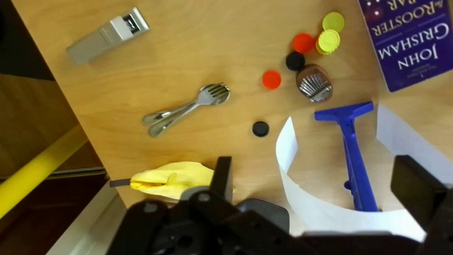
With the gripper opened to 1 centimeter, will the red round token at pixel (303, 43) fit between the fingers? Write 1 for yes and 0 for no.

0

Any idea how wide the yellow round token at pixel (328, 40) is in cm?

roughly 3.4 centimeters

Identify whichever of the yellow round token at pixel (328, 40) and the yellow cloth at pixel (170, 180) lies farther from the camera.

the yellow cloth

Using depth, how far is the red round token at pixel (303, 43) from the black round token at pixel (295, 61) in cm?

roughly 3.1 centimeters

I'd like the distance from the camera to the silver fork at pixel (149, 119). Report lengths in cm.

roughly 57.7 centimeters

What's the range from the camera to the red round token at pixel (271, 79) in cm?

roughly 51.4 centimeters

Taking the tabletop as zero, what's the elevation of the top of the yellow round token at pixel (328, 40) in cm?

roughly 2.4 centimeters

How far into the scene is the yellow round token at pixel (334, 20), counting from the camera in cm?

roughly 45.4 centimeters

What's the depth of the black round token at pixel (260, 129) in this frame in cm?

roughly 56.7 centimeters

